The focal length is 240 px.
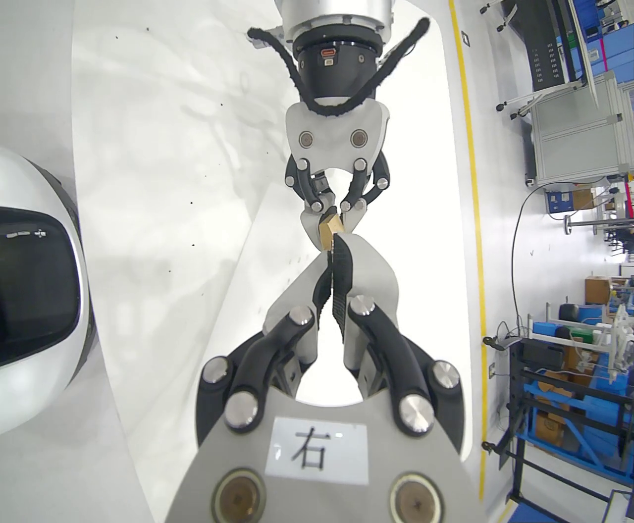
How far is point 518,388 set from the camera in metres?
1.859

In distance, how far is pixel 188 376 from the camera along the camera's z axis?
23.7 cm

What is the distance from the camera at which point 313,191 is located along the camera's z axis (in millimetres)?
185

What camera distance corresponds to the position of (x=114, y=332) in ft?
0.685

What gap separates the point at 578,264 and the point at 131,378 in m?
5.470

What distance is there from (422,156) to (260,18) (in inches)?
12.94

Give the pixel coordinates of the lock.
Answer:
(327,232)

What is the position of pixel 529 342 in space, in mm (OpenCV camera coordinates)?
(1594, 759, 1792)

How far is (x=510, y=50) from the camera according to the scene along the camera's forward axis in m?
2.454

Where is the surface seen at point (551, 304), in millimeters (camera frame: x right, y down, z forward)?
(2822, 735, 2862)

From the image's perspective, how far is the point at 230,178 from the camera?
26.6 cm

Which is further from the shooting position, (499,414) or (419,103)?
(499,414)

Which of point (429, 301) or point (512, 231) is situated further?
point (512, 231)

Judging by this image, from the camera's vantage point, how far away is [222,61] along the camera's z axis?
0.857ft

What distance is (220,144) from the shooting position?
0.261m

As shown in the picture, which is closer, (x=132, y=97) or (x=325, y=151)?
(x=325, y=151)

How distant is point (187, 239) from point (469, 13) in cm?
313.3

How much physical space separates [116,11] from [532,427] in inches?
133.68
